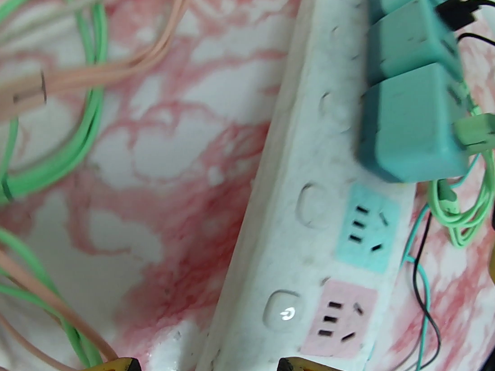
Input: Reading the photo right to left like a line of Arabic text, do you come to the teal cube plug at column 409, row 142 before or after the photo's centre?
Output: before
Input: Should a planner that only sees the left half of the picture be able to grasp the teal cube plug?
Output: no
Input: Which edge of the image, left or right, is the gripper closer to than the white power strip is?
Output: left
